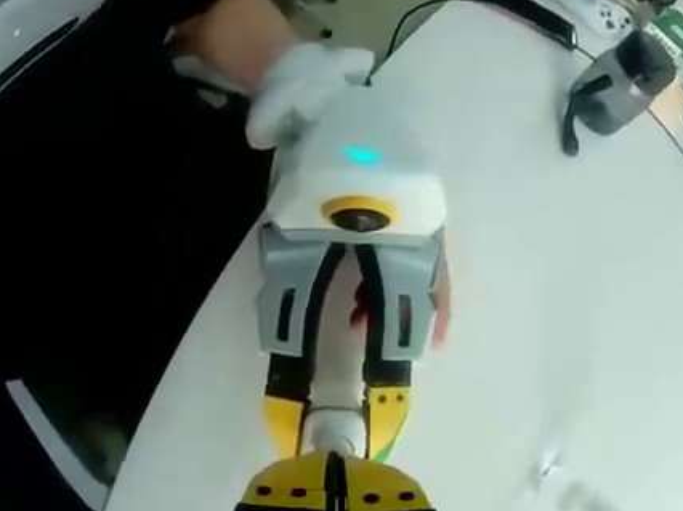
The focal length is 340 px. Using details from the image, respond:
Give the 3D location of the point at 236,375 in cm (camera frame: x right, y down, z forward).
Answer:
(-7.3, 8.2, 21.7)

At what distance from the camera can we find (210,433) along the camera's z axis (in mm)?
207

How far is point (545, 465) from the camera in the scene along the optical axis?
214mm

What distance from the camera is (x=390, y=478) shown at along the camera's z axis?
3.27 inches

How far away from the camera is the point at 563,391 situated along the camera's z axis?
9.01 inches

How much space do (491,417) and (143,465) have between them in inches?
10.99

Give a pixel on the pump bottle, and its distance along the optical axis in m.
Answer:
[339, 372], 0.221 m

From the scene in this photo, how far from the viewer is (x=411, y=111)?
273 millimetres

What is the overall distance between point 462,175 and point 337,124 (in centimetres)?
18.4

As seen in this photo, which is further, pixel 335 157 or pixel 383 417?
pixel 383 417

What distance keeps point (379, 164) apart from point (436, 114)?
0.203m

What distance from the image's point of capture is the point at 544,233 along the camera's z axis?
25.6 centimetres

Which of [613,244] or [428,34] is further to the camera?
[428,34]

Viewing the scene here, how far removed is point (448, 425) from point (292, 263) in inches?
6.66

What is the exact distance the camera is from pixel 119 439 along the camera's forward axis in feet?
0.846

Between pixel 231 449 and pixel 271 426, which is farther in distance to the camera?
pixel 231 449

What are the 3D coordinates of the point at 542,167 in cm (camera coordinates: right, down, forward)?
(18.5, -8.7, 27.0)

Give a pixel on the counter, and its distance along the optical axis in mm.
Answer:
[589,314], 244 mm

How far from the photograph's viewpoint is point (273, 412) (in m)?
0.152
